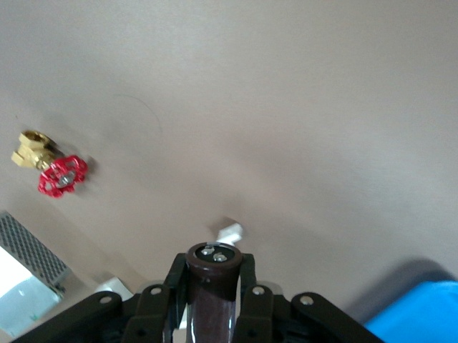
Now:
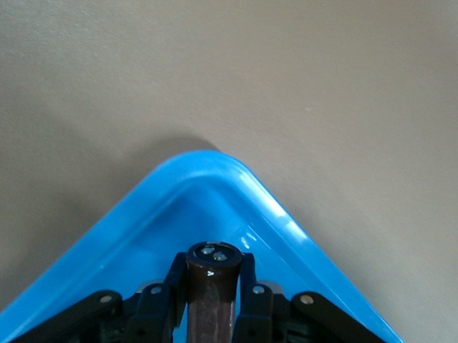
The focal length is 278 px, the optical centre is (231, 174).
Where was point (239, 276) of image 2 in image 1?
on the gripper
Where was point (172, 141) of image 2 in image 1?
[417, 263]
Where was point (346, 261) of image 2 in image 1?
out of view
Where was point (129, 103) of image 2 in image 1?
[396, 248]
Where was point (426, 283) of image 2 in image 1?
out of view
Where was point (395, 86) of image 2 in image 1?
out of view
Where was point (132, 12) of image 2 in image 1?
[403, 208]
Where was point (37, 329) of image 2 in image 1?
on the gripper
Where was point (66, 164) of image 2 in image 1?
[363, 276]
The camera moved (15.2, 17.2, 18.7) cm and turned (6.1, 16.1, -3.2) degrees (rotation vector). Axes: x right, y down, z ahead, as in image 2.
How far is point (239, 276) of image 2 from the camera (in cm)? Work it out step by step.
In image 1: it moves with the camera, so can't triangulate
Depth ≈ 14.2 cm
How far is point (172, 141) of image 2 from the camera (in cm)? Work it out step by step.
In image 1: (417, 263)
Lens distortion: small
Without the rotation = (417, 263) rotated by (-6.1, -16.1, 3.2) degrees = (319, 290)
Shift in y = 290 - 141 = 149 px
Pixels from centre = 290 - 174 = 116 px
Depth = (focal length * move down - pixels from centre * move ahead) / shift = (278 * 17.2 - 116 * 18.7) / 149 = (4781.6 - 2169.2) / 149 = 2612.4 / 149 = 17.5 cm
